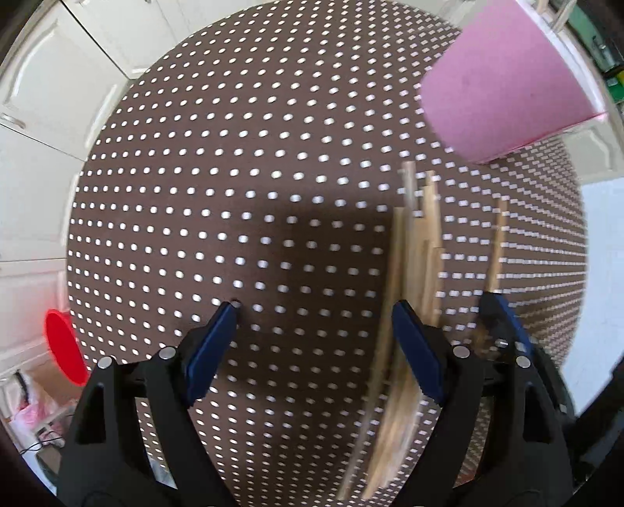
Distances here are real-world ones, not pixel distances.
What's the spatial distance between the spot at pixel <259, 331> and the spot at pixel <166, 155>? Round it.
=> Close to 11 cm.
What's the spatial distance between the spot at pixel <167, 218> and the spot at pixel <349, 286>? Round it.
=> Close to 10 cm.
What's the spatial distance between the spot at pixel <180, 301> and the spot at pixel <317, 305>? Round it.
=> Close to 7 cm.
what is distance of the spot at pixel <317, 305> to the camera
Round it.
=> I'd say 12 cm.
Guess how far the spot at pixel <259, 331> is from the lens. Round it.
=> Estimated at 11 cm.
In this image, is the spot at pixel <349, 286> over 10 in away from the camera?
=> No.
